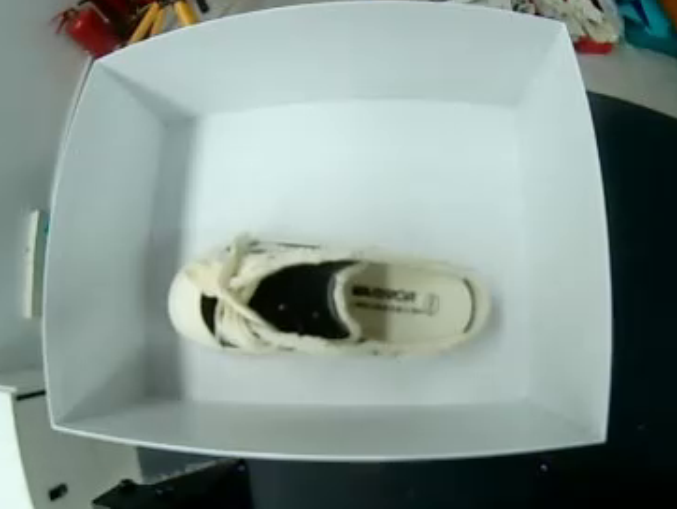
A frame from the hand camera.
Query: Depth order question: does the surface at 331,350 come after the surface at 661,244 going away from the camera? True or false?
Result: false
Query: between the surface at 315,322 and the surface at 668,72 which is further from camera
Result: the surface at 668,72
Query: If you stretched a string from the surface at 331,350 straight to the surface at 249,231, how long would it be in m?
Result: 0.160 meters
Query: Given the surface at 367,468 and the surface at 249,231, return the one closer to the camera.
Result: the surface at 367,468
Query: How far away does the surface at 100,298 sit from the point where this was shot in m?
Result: 0.300 meters
